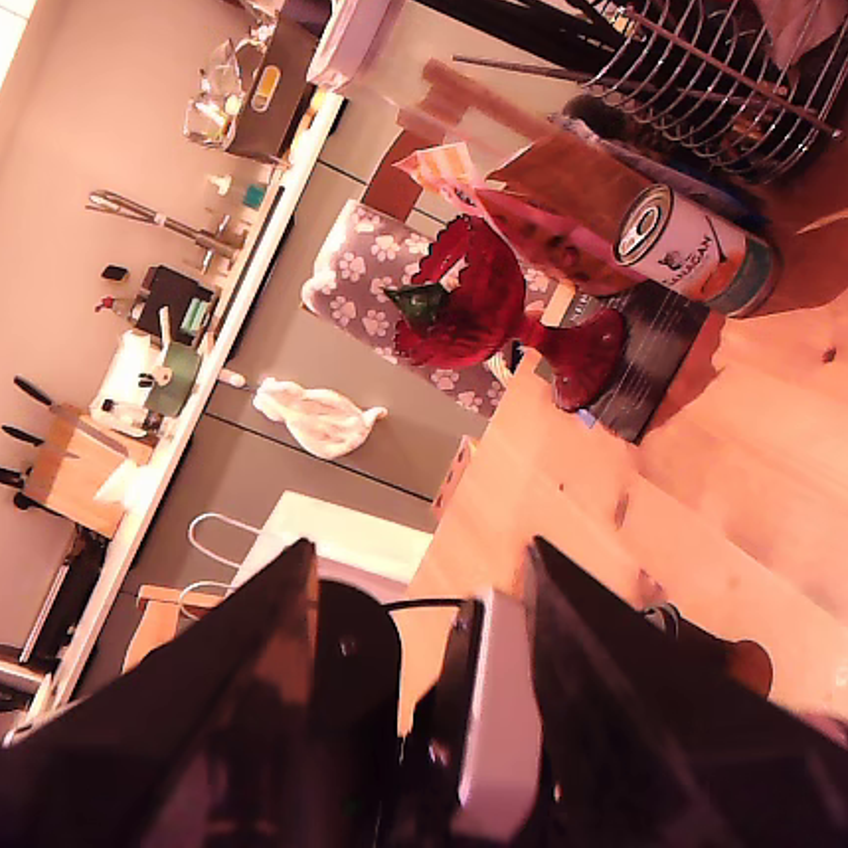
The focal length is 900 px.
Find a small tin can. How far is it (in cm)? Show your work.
Pixel: (673, 240)
Opposite edges: (625, 215), (771, 289)
Apparent size = sqrt((771 - 625)^2 + (289 - 215)^2) = 164 px
Physical size ≈ 10.0 cm
Distance = focal length * physical size / apparent size = 900 * 10.0 / 164 = 54.9 cm
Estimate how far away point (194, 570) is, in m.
2.02
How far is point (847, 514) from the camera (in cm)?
43.9
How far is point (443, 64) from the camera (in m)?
0.61
